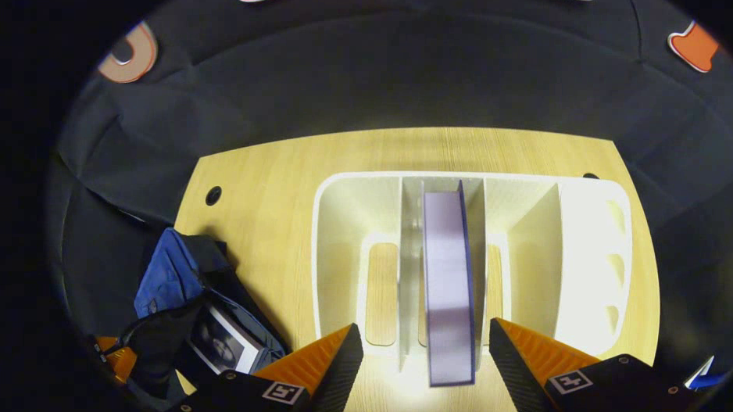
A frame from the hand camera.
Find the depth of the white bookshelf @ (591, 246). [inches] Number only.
7.1
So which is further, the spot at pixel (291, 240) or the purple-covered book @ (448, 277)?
spot at pixel (291, 240)
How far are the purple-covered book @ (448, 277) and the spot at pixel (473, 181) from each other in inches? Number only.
5.3
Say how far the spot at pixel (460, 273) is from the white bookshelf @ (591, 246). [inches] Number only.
7.2
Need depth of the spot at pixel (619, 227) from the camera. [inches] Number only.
6.7
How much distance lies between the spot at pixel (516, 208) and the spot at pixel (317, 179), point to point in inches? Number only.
14.6
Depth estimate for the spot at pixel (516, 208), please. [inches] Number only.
10.5
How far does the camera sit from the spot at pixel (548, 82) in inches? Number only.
10.4
